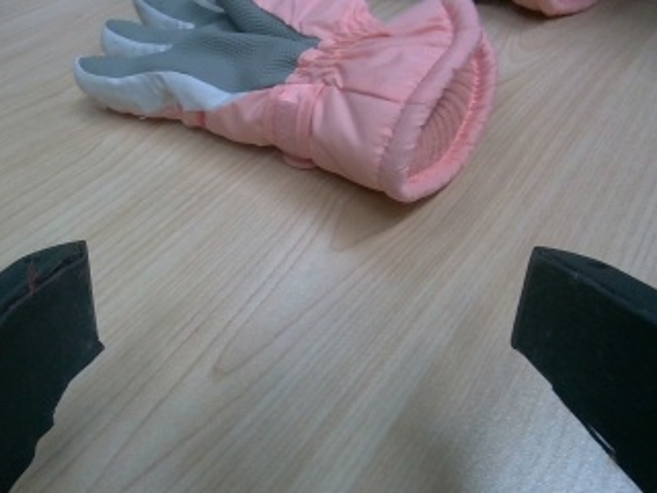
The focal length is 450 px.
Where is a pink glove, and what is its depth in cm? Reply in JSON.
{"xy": [331, 85], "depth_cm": 16.5}
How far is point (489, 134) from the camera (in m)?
0.192
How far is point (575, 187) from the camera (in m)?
0.166
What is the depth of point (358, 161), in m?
0.156
